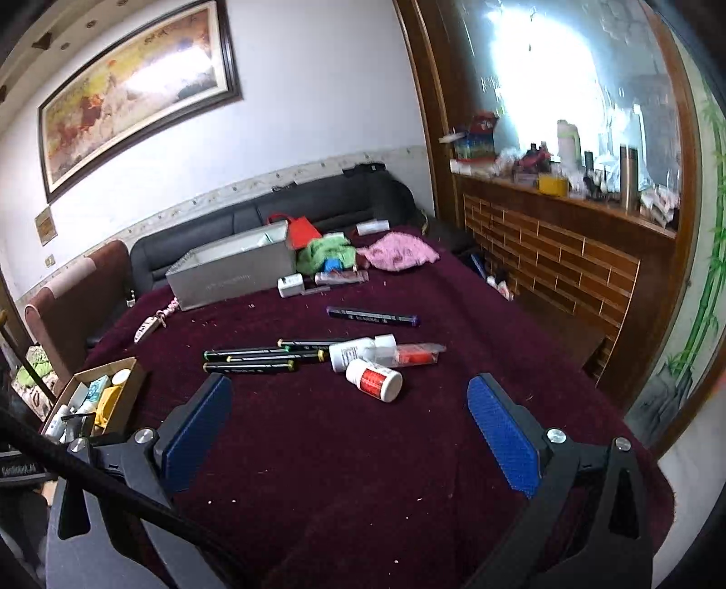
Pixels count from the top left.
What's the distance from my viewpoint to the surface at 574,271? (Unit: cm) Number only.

65.3

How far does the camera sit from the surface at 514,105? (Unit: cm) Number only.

83.8

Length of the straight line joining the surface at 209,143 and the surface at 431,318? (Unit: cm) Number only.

174.0

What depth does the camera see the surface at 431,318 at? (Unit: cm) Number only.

38.7

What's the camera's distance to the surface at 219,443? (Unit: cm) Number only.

25.6

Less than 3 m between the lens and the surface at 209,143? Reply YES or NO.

YES

